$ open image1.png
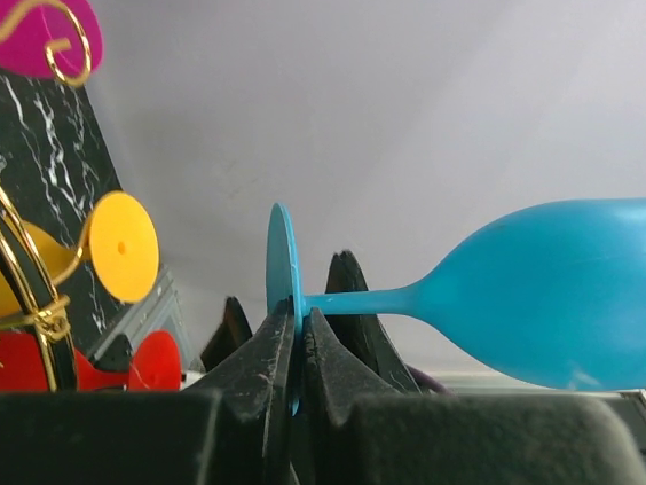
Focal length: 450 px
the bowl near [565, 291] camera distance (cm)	15
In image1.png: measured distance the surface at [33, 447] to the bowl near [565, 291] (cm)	16
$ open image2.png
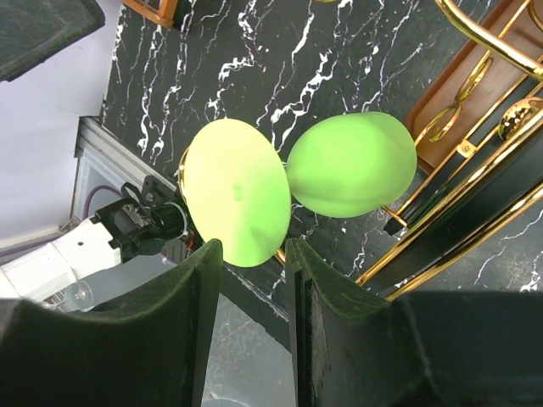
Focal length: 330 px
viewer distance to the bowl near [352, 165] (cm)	23
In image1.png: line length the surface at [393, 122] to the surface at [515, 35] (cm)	19
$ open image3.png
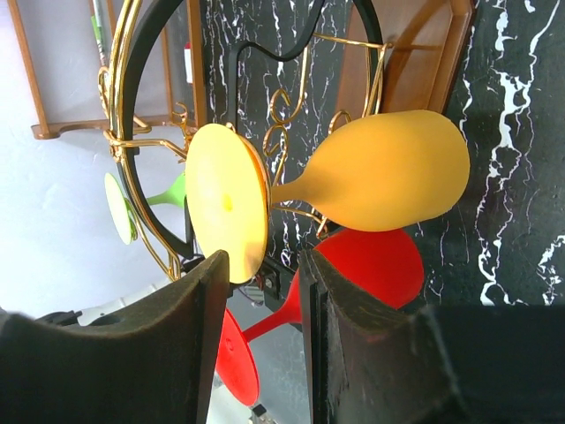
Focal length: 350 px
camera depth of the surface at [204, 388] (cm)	11
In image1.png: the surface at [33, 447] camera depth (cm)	3
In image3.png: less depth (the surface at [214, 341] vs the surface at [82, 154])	surface at [214, 341]
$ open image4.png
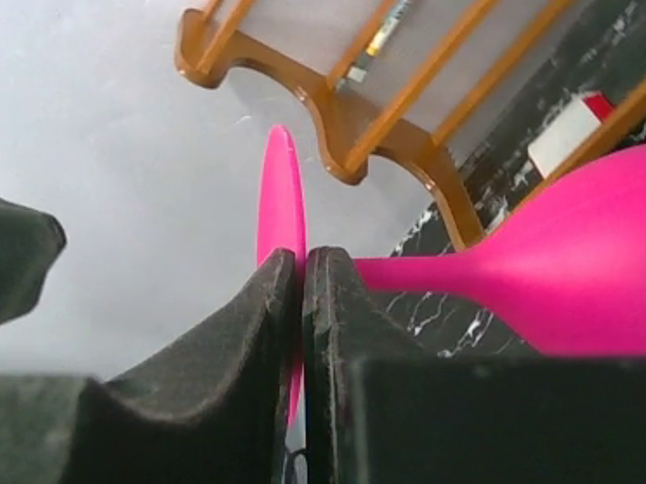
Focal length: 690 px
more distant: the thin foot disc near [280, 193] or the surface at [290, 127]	surface at [290, 127]
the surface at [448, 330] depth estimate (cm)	64
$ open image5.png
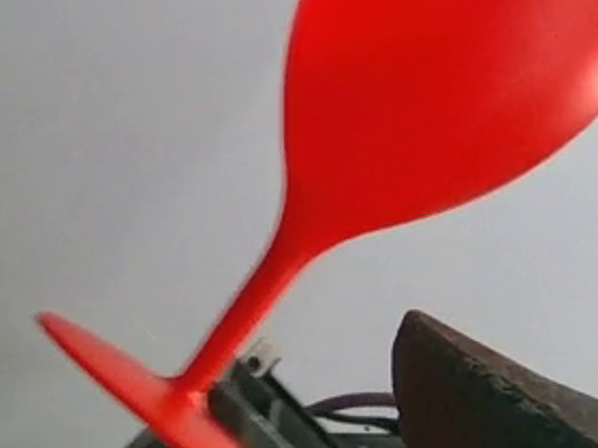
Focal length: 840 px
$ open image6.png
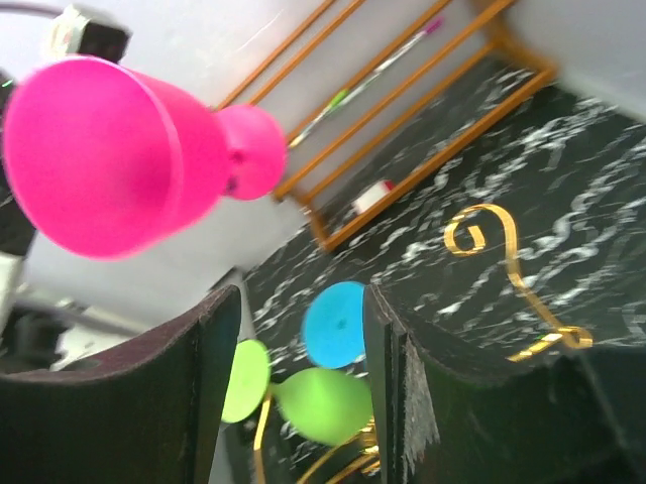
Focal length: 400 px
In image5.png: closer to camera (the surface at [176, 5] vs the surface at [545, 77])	surface at [545, 77]
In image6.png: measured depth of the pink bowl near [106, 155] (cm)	19
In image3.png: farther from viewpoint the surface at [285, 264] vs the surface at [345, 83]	surface at [285, 264]
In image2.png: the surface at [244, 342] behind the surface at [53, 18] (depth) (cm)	38
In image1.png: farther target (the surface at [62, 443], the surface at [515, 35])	surface at [515, 35]
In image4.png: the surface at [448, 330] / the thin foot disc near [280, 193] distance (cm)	50
